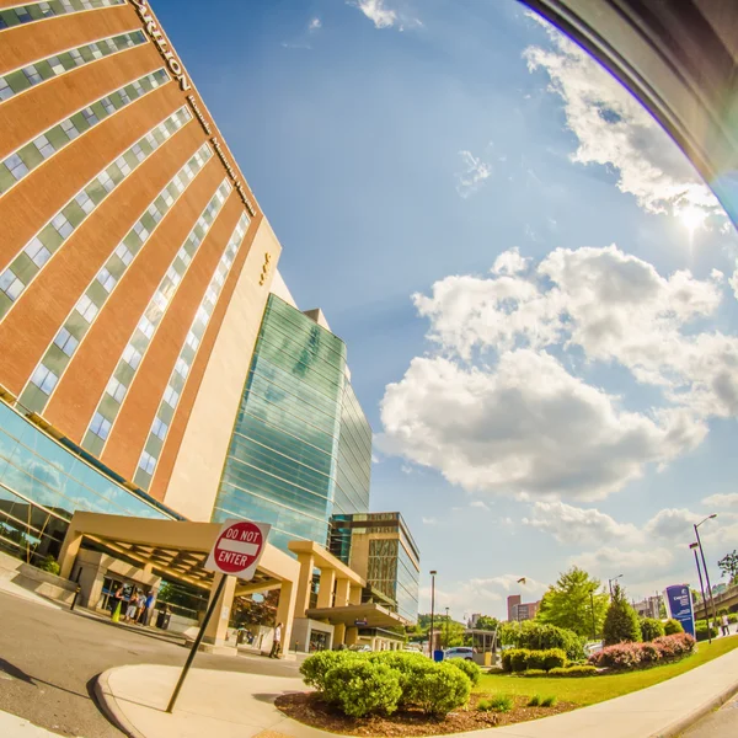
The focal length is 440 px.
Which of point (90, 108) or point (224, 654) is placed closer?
point (224, 654)

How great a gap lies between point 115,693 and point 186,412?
36539 millimetres

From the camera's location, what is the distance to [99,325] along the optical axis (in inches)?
1249

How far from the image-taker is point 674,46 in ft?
5.16

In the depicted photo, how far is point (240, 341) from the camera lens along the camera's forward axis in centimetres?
5128

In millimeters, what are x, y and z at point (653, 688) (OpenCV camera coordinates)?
(7942, 8902, 12203)

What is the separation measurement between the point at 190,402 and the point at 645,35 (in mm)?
43476

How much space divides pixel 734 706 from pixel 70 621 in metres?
16.4

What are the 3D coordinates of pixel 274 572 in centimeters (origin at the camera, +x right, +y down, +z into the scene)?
(-540, 1169, 2512)

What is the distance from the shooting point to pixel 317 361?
6588cm

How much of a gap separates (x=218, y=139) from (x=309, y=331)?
27044 millimetres

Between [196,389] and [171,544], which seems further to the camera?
[196,389]

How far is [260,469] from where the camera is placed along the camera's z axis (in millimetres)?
49250

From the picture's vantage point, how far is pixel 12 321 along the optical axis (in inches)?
1003

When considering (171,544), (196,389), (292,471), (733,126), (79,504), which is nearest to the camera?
(733,126)

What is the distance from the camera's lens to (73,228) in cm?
3116

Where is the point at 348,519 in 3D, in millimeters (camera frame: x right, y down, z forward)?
(-3401, 25247, 73312)

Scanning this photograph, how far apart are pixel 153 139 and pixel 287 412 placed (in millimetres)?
32822

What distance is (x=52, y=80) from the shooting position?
33344 millimetres

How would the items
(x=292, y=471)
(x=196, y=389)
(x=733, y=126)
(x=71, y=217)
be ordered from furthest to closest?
(x=292, y=471)
(x=196, y=389)
(x=71, y=217)
(x=733, y=126)

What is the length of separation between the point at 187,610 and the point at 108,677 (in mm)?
31004

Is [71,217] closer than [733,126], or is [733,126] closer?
[733,126]

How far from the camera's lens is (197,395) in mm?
42125
